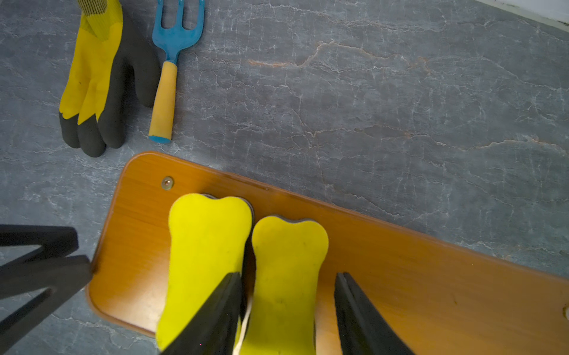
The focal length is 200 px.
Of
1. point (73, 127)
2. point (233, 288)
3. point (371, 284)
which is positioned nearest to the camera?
point (233, 288)

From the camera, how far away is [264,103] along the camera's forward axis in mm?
274

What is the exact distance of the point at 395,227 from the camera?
0.115 m

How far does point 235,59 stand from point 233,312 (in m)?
0.288

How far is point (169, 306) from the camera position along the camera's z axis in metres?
0.096

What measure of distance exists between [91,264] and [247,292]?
0.323 feet

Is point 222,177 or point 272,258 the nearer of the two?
point 272,258

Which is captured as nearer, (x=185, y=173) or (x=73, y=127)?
(x=185, y=173)

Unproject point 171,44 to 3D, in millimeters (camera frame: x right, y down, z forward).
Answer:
(-159, -167, 278)

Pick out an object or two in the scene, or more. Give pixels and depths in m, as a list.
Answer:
- shelf (431,277): 0.111 m

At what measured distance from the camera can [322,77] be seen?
0.275 meters

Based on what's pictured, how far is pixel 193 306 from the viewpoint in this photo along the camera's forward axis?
9.6cm

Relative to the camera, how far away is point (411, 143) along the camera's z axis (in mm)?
263

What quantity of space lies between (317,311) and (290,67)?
0.876 feet

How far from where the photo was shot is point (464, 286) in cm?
11.0

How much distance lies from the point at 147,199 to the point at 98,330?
266 mm

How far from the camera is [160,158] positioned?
0.123 m

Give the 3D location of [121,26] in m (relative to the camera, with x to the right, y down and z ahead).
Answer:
(-0.212, -0.175, 0.256)
